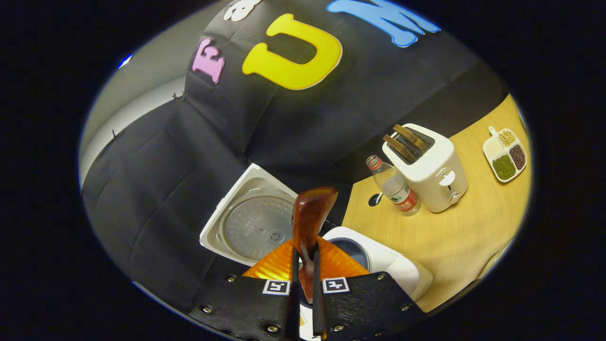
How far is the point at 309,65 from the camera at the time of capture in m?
0.359

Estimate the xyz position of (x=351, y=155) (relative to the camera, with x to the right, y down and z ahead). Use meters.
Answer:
(0.184, -0.075, 0.556)

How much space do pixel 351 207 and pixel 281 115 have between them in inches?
20.10

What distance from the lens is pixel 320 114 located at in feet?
1.595

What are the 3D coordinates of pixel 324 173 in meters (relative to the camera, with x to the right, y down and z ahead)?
(0.095, 0.003, 0.672)

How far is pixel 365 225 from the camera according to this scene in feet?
1.566

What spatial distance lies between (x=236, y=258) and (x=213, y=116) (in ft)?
2.843

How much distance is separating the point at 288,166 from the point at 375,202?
432mm

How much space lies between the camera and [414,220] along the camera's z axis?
1.047 feet

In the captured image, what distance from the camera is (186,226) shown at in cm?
51.5

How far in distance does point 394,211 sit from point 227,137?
2.980ft

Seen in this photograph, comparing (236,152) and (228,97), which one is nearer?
(228,97)

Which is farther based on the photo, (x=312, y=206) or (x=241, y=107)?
(x=241, y=107)

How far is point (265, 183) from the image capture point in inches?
10.11

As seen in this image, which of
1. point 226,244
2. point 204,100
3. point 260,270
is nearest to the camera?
point 260,270

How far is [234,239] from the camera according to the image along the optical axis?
24.5 centimetres

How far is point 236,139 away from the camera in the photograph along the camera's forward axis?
2.494 feet
